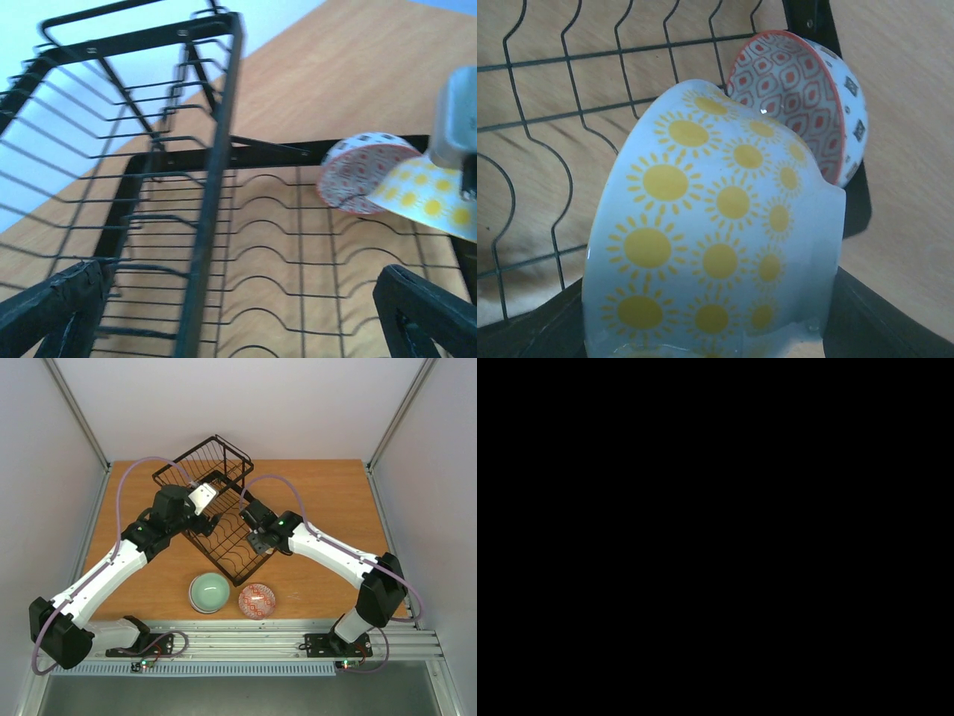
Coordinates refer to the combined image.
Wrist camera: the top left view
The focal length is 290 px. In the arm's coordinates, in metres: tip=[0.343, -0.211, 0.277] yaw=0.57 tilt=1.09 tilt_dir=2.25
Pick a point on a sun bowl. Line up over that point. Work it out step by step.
Sun bowl: pixel (425, 205)
Going straight down, the gripper lands at: (292, 355)
Offset right in the image: about 0.109 m
Offset up in the image: about 0.075 m
Image right, in the arm's axes = (cos(yaw), sin(yaw)) = (cos(0.57), sin(0.57)) = (0.842, 0.540)
Image up, in the arm's axes = (-sin(yaw), cos(yaw)) = (-0.540, 0.842)
Move = offset right * image right + offset up * image up = 0.109 * (0.842, 0.540) + 0.075 * (-0.540, 0.842) = (0.051, 0.122) m
New position = tip + move = (0.343, -0.211) + (0.051, 0.122) = (0.394, -0.089) m
Distance to move = sqrt(0.051^2 + 0.122^2) = 0.132 m
Lined up to begin with (within 0.02 m)? 0.132 >= 0.02, so no
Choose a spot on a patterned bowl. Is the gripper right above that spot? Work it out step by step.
Patterned bowl: pixel (361, 172)
Going straight down, the gripper lands at: (292, 355)
Offset right in the image: about 0.098 m
Offset up in the image: about 0.168 m
Image right, in the arm's axes = (cos(yaw), sin(yaw)) = (cos(0.57), sin(0.57)) = (0.842, 0.540)
Image up, in the arm's axes = (-sin(yaw), cos(yaw)) = (-0.540, 0.842)
Move = offset right * image right + offset up * image up = 0.098 * (0.842, 0.540) + 0.168 * (-0.540, 0.842) = (-0.008, 0.194) m
New position = tip + move = (0.343, -0.211) + (-0.008, 0.194) = (0.335, -0.017) m
Distance to move = sqrt((-0.008)^2 + 0.194^2) = 0.194 m
Lined up (within 0.02 m)? 0.194 >= 0.02, so no
